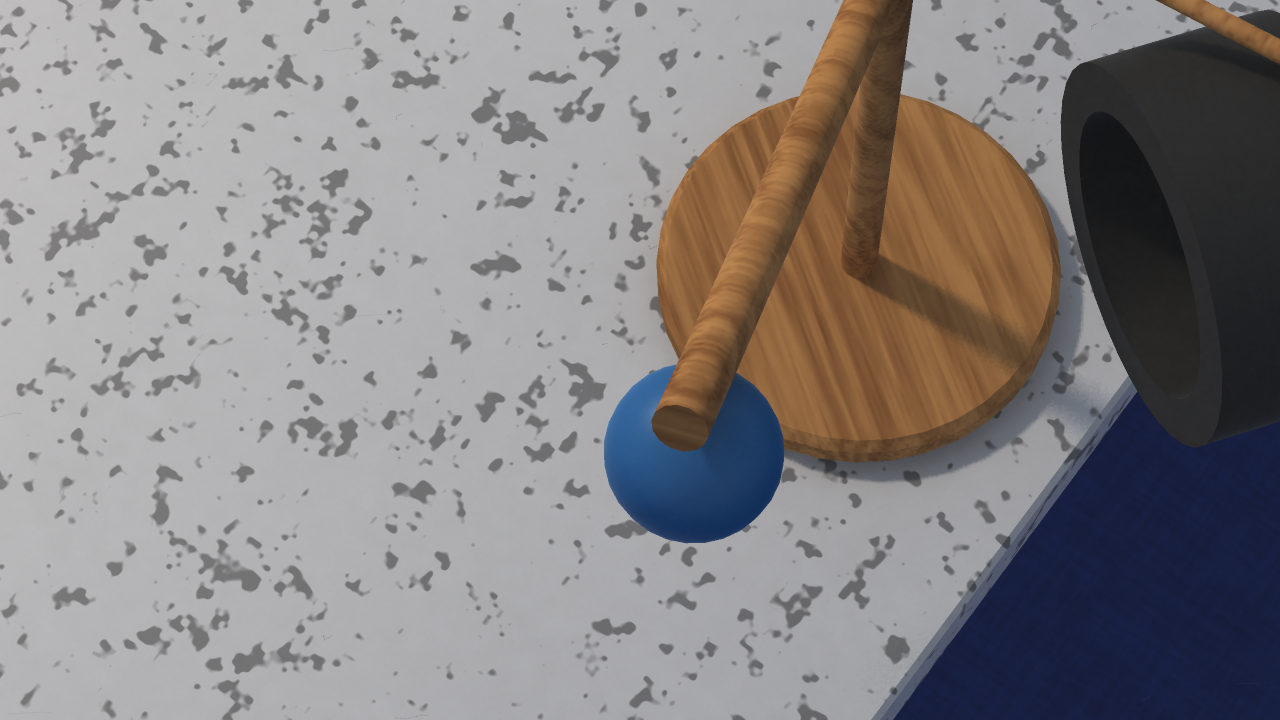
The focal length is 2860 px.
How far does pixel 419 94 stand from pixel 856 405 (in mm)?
189

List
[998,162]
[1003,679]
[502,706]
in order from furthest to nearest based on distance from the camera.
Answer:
1. [1003,679]
2. [998,162]
3. [502,706]

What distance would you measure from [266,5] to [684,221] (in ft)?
0.56

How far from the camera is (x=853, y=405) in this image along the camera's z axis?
90.9 centimetres

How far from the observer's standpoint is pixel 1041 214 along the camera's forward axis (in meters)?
0.94

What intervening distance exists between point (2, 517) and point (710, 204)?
24.9 cm

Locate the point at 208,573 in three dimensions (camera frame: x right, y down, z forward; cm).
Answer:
(-13.6, 6.7, 90.4)

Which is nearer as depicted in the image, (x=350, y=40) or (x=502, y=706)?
(x=502, y=706)

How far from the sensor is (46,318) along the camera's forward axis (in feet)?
3.09

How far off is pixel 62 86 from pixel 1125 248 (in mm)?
395

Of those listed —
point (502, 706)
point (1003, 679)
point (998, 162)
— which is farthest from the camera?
point (1003, 679)

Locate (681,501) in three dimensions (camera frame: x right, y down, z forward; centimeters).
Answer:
(0.9, 3.0, 61.4)

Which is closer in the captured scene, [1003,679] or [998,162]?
[998,162]

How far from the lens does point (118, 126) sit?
3.182 ft

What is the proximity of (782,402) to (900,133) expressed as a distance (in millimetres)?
105

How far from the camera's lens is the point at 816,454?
911mm

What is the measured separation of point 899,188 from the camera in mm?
940

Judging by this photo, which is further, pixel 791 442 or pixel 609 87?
pixel 609 87

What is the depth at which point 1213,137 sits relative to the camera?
2.234 feet

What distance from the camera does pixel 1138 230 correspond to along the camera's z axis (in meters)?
0.76

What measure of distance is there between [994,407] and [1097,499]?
2.222 ft

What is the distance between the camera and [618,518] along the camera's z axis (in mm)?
910

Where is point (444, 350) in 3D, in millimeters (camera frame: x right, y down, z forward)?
(-64, -3, 934)
